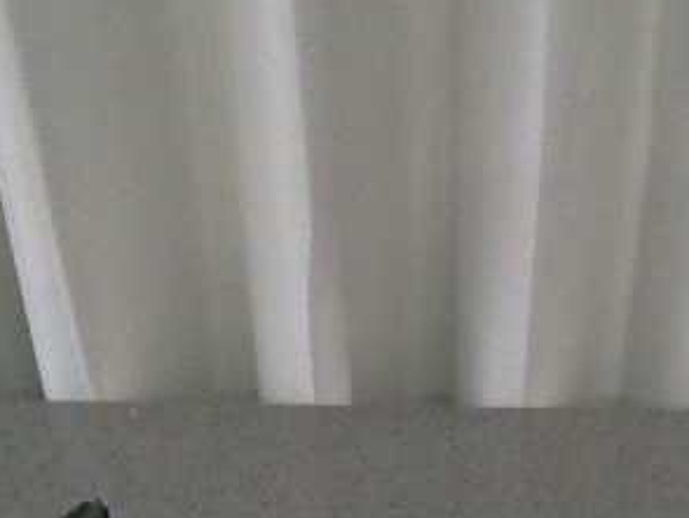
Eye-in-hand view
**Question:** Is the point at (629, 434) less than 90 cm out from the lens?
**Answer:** yes

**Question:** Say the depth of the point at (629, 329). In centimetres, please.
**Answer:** 65.8 cm

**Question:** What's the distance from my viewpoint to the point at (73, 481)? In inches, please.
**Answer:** 23.2 in

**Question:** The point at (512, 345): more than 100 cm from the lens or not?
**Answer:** no

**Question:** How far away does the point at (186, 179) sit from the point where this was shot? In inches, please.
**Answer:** 25.3 in

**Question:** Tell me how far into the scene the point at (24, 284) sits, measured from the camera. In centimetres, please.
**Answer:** 63.7 cm

